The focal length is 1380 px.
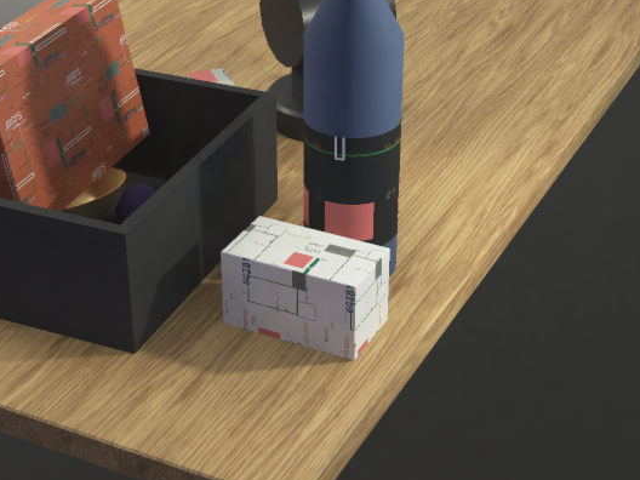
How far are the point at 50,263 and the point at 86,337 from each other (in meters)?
0.075

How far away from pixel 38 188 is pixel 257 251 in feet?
0.709

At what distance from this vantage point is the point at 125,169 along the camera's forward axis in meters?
1.472

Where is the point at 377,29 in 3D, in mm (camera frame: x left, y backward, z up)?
(-49, -1167, 178)

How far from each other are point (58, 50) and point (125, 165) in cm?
22.9

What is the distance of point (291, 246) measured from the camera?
119.9 centimetres

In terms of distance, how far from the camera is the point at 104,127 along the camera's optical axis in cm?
133.8

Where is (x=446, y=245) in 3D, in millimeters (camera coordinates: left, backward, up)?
(-124, -1348, -5)

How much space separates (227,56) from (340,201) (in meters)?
0.567

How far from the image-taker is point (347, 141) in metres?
1.204

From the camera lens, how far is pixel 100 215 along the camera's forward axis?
1.308m

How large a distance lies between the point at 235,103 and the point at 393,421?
1185mm

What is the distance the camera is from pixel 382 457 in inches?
92.99

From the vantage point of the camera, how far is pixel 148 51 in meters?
1.763

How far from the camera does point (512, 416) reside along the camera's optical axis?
2.462 meters

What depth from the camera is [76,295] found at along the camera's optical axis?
1.183 metres

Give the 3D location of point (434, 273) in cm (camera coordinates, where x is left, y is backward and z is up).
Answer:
(-10.8, -130.4, -3.1)
